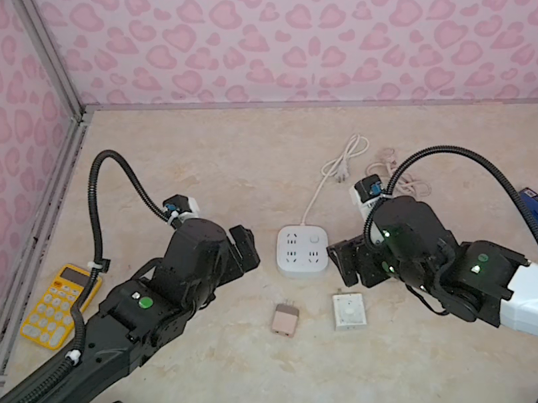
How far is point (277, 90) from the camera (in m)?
1.237
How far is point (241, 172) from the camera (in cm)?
110.6
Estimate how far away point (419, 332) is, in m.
0.879
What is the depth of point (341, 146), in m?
1.139
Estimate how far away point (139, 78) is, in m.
1.203
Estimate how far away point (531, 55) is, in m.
1.162
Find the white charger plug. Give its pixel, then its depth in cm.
(350, 308), 87.6 cm
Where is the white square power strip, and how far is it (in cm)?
(302, 250), 95.1 cm
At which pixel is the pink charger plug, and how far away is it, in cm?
(286, 315), 88.1 cm
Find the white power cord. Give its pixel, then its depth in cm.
(332, 168), 109.4 cm
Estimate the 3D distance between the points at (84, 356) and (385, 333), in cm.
54.4
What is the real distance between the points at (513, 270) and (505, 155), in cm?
66.5
